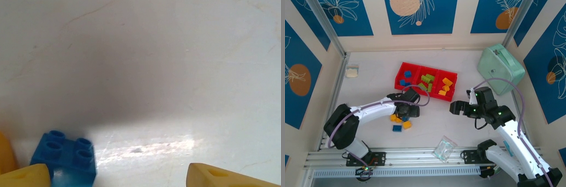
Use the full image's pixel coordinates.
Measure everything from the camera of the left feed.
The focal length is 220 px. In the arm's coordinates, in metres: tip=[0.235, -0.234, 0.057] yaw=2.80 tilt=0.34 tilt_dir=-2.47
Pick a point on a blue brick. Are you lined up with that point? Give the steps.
Blue brick: at (65, 155)
Going straight down, the gripper lands at: (105, 140)
Offset right in the image ~ -0.023 m
Offset up in the image ~ 0.003 m
Image right, in the arm's axes = (cos(yaw), sin(yaw)) = (cos(2.80), sin(2.80)) = (-0.942, 0.335)
Image up, in the arm's axes = (-sin(yaw), cos(yaw)) = (-0.335, -0.942)
Move = offset right * image right + offset up * image up = -0.023 * (-0.942, 0.335) + 0.003 * (-0.335, -0.942) = (0.021, -0.011) m
Target = tip + move = (0.235, -0.234) + (0.021, -0.011) = (0.256, -0.245) m
Distance to move = sqrt(0.021**2 + (-0.011)**2) = 0.024 m
Lined up (within 0.02 m)? 0.024 >= 0.02, so no
